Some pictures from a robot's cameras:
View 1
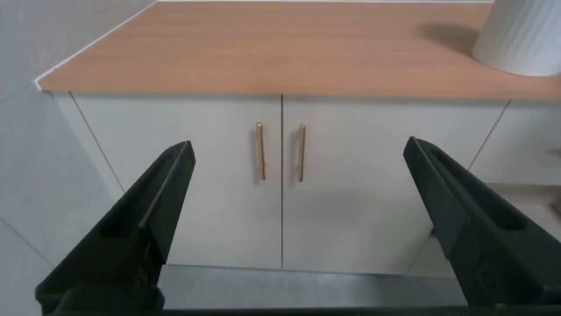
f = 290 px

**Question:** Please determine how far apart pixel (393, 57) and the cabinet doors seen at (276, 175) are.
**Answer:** approx 32.9 cm

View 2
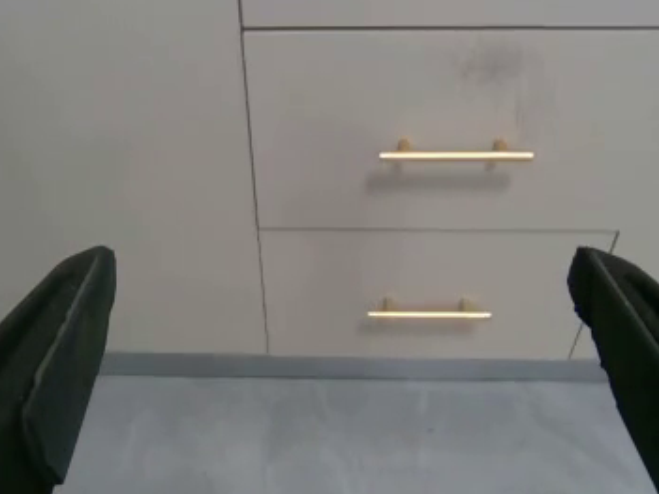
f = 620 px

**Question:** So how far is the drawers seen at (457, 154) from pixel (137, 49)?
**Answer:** 31.6 cm or so.

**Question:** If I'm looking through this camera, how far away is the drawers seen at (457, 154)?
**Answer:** About 61.6 cm.

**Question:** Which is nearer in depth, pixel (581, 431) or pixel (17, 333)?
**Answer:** Pixel (17, 333) is in front.

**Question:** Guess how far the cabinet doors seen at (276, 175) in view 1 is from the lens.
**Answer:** It's roughly 61.4 cm from the lens.

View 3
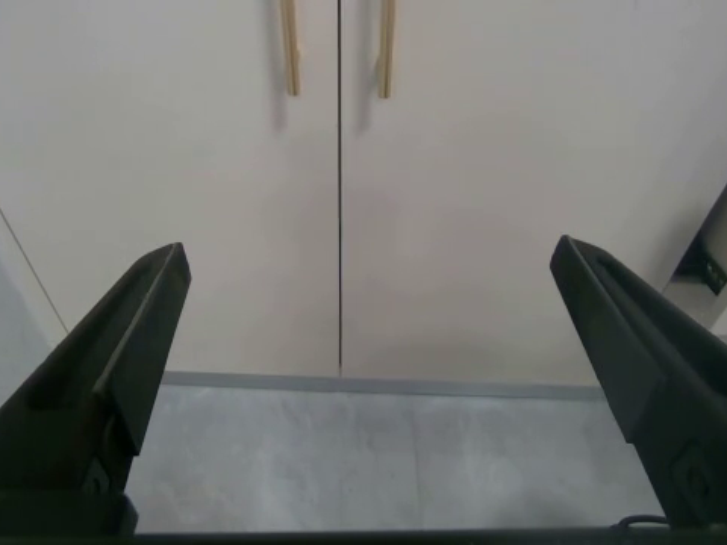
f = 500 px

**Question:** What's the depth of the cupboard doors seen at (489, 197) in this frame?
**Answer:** 51.1 cm, roughly.

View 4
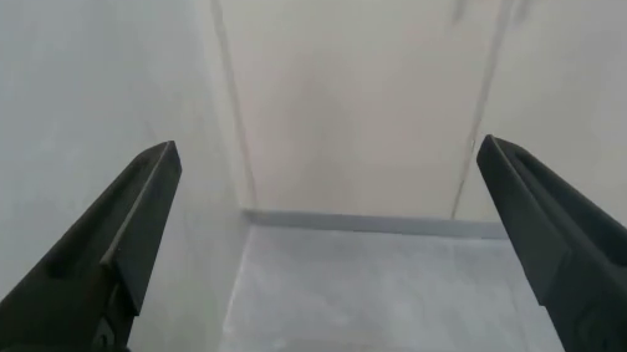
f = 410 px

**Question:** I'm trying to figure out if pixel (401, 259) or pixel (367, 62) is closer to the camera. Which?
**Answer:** Closer: pixel (367, 62)

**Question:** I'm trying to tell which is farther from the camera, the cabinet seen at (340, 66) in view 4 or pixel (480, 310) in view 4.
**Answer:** My answer is pixel (480, 310) in view 4.

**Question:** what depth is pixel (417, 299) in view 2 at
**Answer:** The depth is 75.8 cm.

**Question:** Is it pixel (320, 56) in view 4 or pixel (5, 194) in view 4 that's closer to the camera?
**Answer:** Going with pixel (5, 194) in view 4.

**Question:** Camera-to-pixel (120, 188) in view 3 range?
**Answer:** 50.5 cm from the camera.

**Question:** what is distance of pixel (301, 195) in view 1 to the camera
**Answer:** Roughly 65.4 cm.

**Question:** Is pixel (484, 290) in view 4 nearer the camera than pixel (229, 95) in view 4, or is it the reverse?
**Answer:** The nearer one is pixel (229, 95) in view 4.

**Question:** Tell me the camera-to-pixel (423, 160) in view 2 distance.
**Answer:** Close to 61.9 cm.

